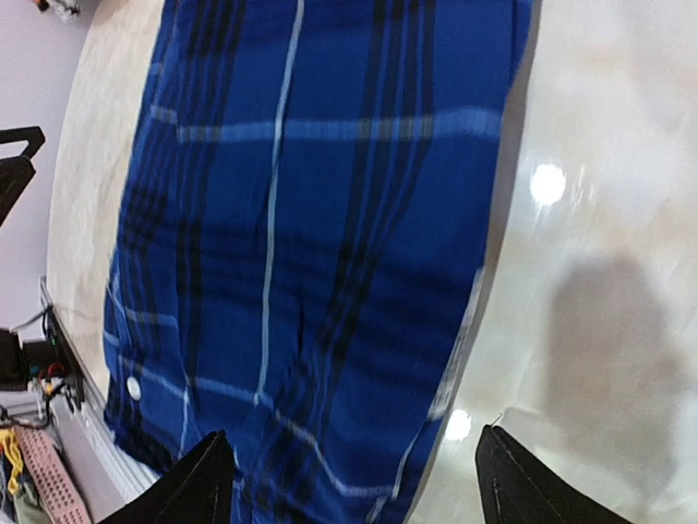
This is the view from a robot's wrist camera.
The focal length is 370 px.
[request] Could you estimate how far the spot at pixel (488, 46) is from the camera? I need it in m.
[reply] It's roughly 0.09 m from the lens.
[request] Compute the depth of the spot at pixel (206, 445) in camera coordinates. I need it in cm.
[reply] It's roughly 8 cm from the lens.
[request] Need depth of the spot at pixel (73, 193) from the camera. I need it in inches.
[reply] 15 in or so.
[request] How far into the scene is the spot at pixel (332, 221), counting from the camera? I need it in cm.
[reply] Maybe 14 cm.
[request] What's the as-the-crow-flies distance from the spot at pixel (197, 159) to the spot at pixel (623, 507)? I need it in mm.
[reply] Approximately 231 mm.
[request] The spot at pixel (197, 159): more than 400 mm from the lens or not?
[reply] No
